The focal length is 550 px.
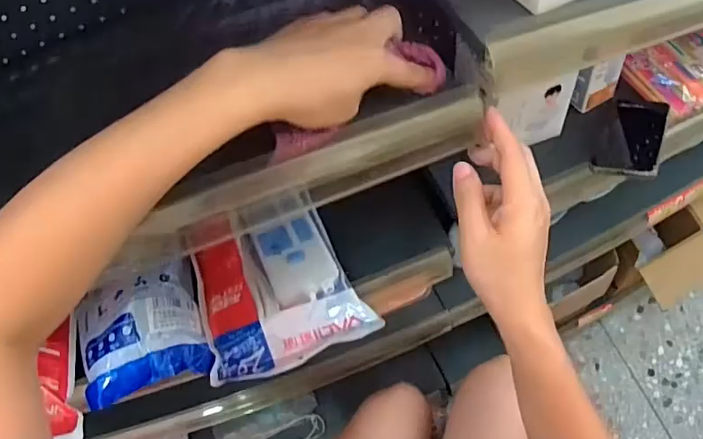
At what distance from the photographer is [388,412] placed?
76.0 centimetres

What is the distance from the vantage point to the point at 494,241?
1.201ft

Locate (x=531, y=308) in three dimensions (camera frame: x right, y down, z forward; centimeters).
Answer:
(12.4, 6.4, 36.7)

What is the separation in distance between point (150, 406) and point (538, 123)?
0.651 m

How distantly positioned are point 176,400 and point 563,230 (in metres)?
0.674

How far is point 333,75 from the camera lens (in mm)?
324

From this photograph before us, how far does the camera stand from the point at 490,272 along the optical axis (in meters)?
0.370

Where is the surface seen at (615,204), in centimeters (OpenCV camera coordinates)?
(44.3, -1.8, 85.0)

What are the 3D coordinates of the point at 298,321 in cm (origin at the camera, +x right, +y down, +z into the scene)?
(-5.3, 10.1, 53.6)

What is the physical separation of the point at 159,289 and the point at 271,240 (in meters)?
0.133

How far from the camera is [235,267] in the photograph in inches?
22.34

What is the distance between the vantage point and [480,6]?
15.36 inches

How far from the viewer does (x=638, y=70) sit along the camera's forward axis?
632 millimetres

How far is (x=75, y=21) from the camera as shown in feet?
1.649

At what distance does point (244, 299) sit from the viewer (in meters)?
0.545
